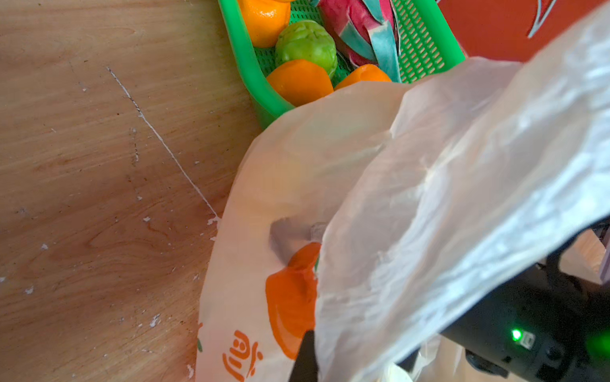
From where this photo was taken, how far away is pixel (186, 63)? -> 29.4 cm.
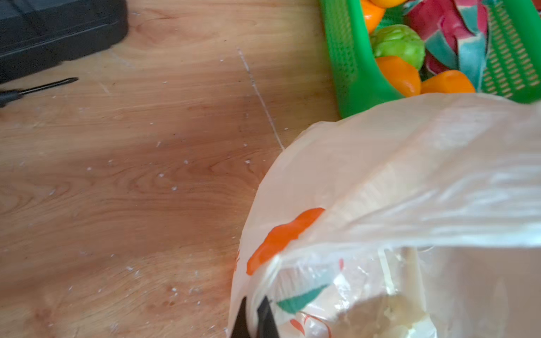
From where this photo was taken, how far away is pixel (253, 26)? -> 32.0 cm.
